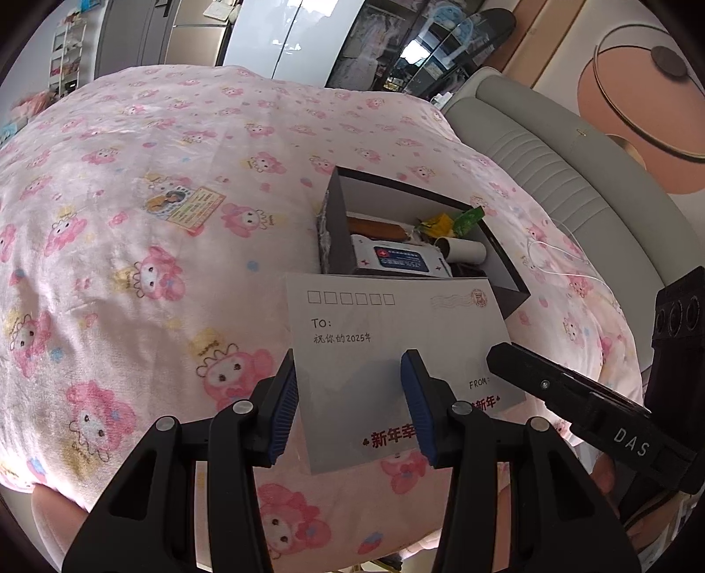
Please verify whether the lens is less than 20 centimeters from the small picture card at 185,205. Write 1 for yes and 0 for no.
0
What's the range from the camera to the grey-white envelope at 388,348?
Approx. 12.4 centimeters.
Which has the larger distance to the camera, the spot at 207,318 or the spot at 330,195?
The spot at 330,195.
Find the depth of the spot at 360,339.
Approx. 12.1 centimeters.
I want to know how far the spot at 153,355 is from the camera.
Approx. 21.1 centimeters.
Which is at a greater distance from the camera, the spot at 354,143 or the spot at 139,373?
The spot at 354,143.
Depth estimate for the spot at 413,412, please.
Approx. 9.0 centimeters.
